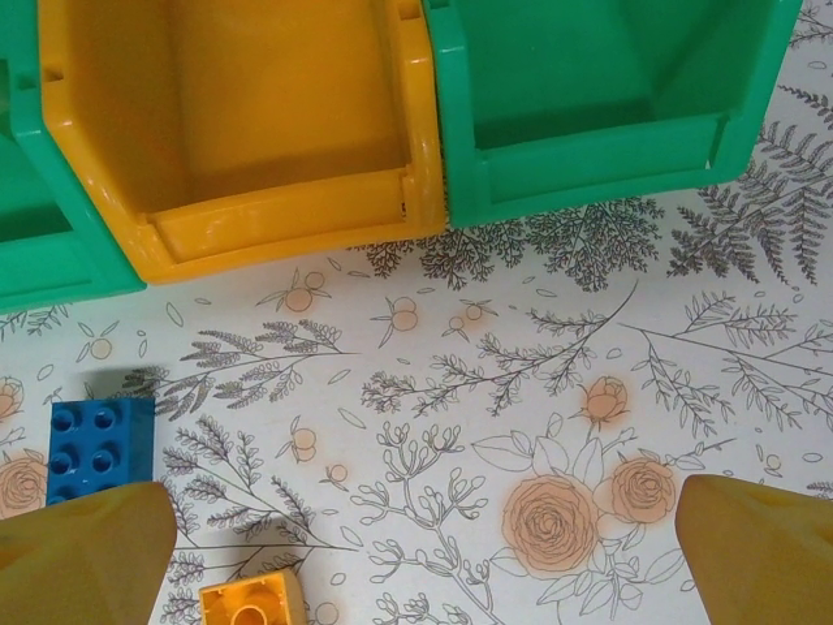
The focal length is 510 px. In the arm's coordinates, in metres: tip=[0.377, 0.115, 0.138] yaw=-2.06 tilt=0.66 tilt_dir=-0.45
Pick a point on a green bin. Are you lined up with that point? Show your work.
Green bin: pixel (39, 249)
Where the gripper would land if it went straight down: (433, 461)
Gap right in the image ≈ -0.141 m
Gap up in the image ≈ 0.080 m
Image right, in the arm's axes = (cos(yaw), sin(yaw)) = (cos(-2.06), sin(-2.06)) = (-0.470, -0.883)
Image up, in the arm's axes = (-sin(yaw), cos(yaw)) = (0.883, -0.470)
Move = gap right * image right + gap up * image up = -0.141 * (-0.470, -0.883) + 0.080 * (0.883, -0.470) = (0.137, 0.087) m
New position = tip + move = (0.377, 0.115) + (0.137, 0.087) = (0.514, 0.202) m
Distance to move = sqrt(0.137^2 + 0.087^2) = 0.162 m
Lined up (within 0.02 m)? 0.162 >= 0.02, so no
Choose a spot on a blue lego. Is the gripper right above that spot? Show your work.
Blue lego: pixel (103, 449)
Where the gripper would land if it went straight down: (433, 461)
Gap right in the image ≈ -0.125 m
Gap up in the image ≈ 0.008 m
Image right, in the arm's axes = (cos(yaw), sin(yaw)) = (cos(-2.06), sin(-2.06)) = (-0.470, -0.883)
Image up, in the arm's axes = (-sin(yaw), cos(yaw)) = (0.883, -0.470)
Move = gap right * image right + gap up * image up = -0.125 * (-0.470, -0.883) + 0.008 * (0.883, -0.470) = (0.066, 0.107) m
New position = tip + move = (0.377, 0.115) + (0.066, 0.107) = (0.443, 0.222) m
Distance to move = sqrt(0.066^2 + 0.107^2) = 0.126 m
Lined up (within 0.02 m)? 0.126 >= 0.02, so no
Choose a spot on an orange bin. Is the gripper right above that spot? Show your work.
Orange bin: pixel (249, 117)
Where the gripper would land if it went straight down: (433, 461)
Gap right in the image ≈ -0.082 m
Gap up in the image ≈ 0.157 m
Image right, in the arm's axes = (cos(yaw), sin(yaw)) = (cos(-2.06), sin(-2.06)) = (-0.470, -0.883)
Image up, in the arm's axes = (-sin(yaw), cos(yaw)) = (0.883, -0.470)
Move = gap right * image right + gap up * image up = -0.082 * (-0.470, -0.883) + 0.157 * (0.883, -0.470) = (0.177, -0.001) m
New position = tip + move = (0.377, 0.115) + (0.177, -0.001) = (0.554, 0.114) m
Distance to move = sqrt(0.177^2 + (-0.001)^2) = 0.177 m
Lined up (within 0.02 m)? 0.177 >= 0.02, so no
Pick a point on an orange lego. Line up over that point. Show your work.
Orange lego: pixel (254, 603)
Where the gripper would land if it went straight down: (433, 461)
Gap right in the image ≈ -0.067 m
Gap up in the image ≈ -0.048 m
Image right, in the arm's axes = (cos(yaw), sin(yaw)) = (cos(-2.06), sin(-2.06)) = (-0.470, -0.883)
Image up, in the arm's axes = (-sin(yaw), cos(yaw)) = (0.883, -0.470)
Move = gap right * image right + gap up * image up = -0.067 * (-0.470, -0.883) + (-0.048) * (0.883, -0.470) = (-0.011, 0.082) m
New position = tip + move = (0.377, 0.115) + (-0.011, 0.082) = (0.366, 0.197) m
Distance to move = sqrt((-0.011)^2 + 0.082^2) = 0.083 m
Lined up before moving (within 0.02 m)? 0.083 >= 0.02, so no
